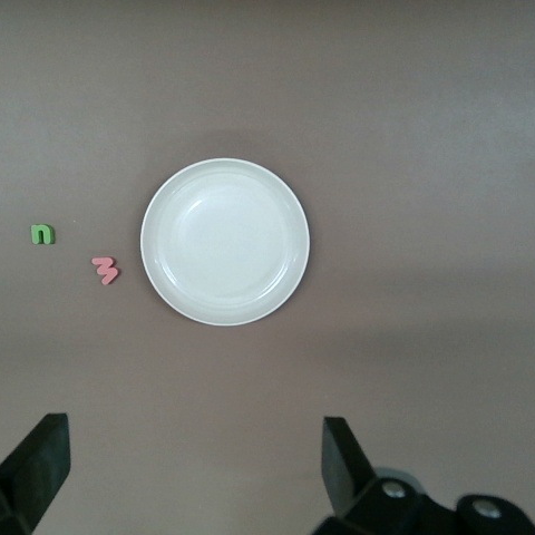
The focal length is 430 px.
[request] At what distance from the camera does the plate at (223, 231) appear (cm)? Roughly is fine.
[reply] The depth is 52 cm.
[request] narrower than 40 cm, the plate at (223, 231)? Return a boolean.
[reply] True
